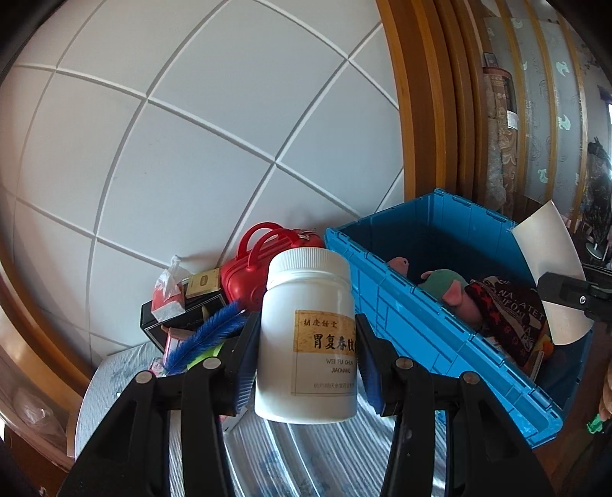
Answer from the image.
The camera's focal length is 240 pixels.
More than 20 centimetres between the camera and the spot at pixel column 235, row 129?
Yes.
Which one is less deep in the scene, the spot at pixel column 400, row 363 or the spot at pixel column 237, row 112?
spot at pixel column 400, row 363
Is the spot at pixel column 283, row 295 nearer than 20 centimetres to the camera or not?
Yes.
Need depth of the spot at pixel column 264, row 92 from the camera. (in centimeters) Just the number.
51.3
